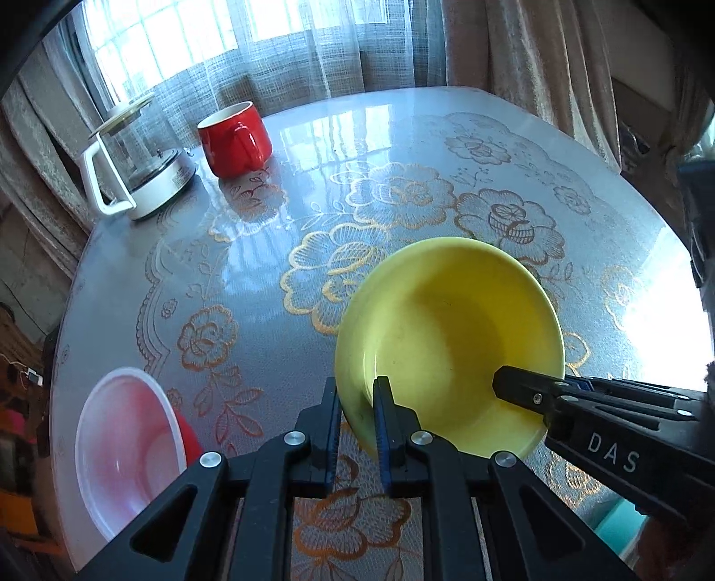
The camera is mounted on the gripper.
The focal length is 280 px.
the depth at the table at x=402, y=148? Roughly is fine.

30 cm

dist the spot at pixel x=572, y=339 to the table at x=402, y=148? Roughly is fine.

29 cm

From this vantage point, how far off is the spot at pixel x=520, y=224? Roughly is fine.

22 cm

how far between the yellow bowl at x=447, y=330 and the spot at pixel x=511, y=359
Roughly is fine.

4 cm

From where this photo was taken, how far away is the yellow bowl at x=447, y=330? Roughly is fine.

15 cm

